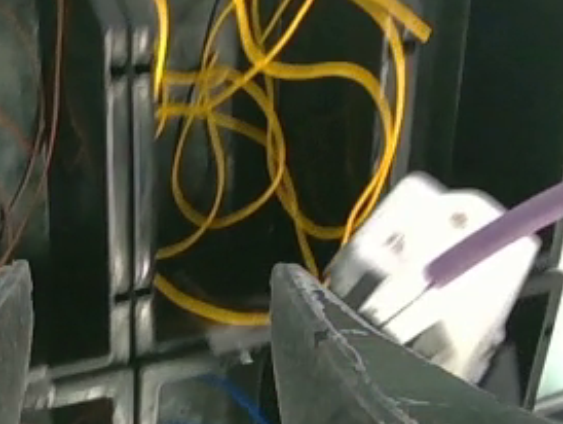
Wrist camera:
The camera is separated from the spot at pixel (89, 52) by 29 cm.
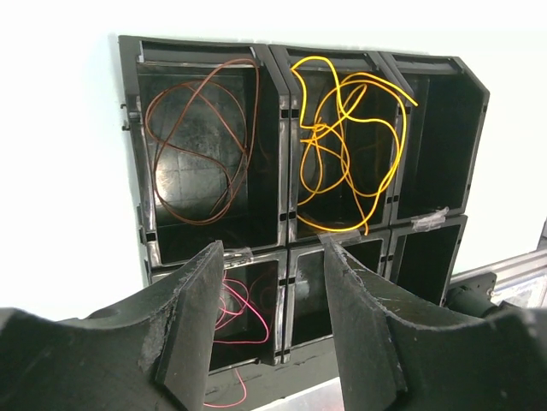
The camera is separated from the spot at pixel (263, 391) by 46 cm.
